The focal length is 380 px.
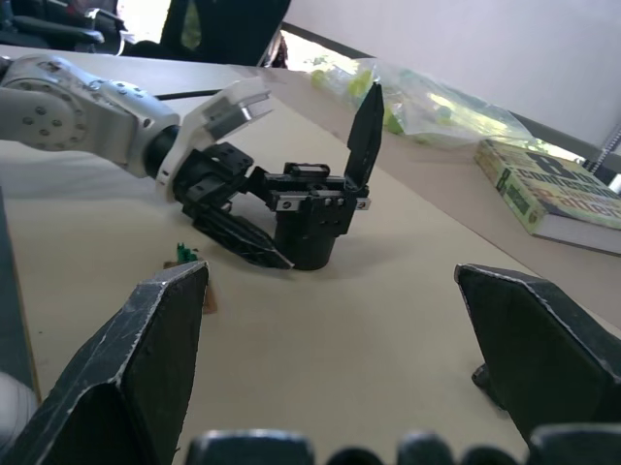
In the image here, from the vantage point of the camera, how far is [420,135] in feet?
1.940

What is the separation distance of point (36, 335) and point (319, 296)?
0.163 meters

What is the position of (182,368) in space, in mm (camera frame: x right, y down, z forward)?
(-27, 28, 79)

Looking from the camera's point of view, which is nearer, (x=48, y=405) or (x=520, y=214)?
(x=48, y=405)

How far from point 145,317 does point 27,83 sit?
271 mm

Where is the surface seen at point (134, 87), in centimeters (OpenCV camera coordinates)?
(-14.0, -11.5, 29.5)

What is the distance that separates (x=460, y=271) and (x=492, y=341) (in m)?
0.020

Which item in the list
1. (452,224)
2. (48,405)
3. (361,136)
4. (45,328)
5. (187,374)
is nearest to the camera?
(48,405)

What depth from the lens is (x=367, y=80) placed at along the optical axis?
0.719 m

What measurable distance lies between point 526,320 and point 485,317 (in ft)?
0.050

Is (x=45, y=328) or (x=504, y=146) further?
(x=504, y=146)

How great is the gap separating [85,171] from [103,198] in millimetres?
46

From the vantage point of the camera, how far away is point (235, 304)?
0.240 meters

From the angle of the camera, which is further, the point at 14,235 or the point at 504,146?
the point at 504,146

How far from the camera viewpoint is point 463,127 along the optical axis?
26.11 inches

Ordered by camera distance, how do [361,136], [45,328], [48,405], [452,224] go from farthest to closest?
[452,224] > [361,136] > [45,328] > [48,405]

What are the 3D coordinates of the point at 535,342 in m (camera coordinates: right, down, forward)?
(0.042, 0.020, 0.072)

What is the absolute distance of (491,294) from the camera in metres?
0.086

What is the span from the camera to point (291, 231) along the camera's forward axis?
0.282 meters

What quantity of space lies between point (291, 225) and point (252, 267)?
4.2 centimetres

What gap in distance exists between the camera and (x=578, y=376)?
0.203 ft

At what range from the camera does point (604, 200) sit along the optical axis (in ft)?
1.624

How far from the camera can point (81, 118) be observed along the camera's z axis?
271 millimetres
